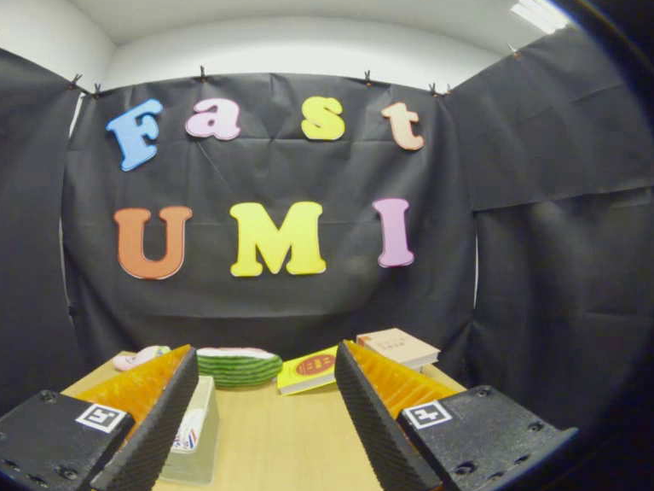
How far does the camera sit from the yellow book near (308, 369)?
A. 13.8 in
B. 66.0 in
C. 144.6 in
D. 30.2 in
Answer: D.
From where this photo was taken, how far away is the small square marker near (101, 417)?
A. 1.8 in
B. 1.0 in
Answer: A.
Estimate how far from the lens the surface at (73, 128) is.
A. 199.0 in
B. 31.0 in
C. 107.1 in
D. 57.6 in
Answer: B.
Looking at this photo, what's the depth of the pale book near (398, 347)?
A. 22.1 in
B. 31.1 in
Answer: B.
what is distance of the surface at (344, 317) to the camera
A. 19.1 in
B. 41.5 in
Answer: B.
